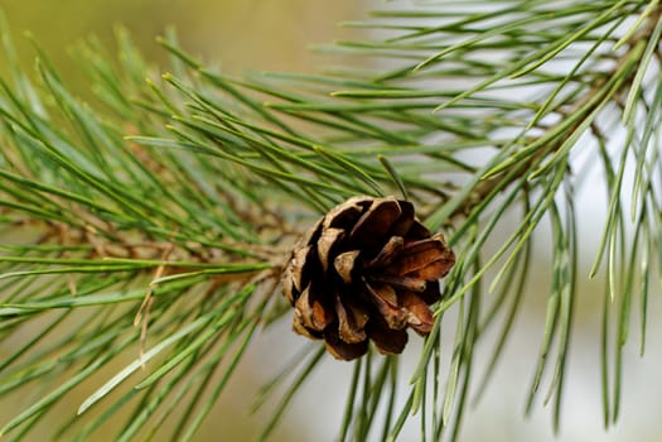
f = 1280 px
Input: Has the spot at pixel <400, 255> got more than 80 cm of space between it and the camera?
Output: No.
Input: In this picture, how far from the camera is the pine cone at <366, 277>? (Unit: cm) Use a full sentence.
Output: The range from the camera to the pine cone at <366, 277> is 30.6 cm.
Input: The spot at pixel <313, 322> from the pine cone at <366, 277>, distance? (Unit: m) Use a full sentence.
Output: The 3D distance between the spot at pixel <313, 322> and the pine cone at <366, 277> comes to 0.019 m.
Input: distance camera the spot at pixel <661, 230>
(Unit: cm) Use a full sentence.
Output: From where the picture was taken, the spot at pixel <661, 230> is about 35.3 cm away.
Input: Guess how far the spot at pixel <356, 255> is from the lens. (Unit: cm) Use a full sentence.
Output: The camera is separated from the spot at pixel <356, 255> by 30.0 cm.
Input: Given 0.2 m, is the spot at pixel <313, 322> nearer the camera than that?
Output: No.
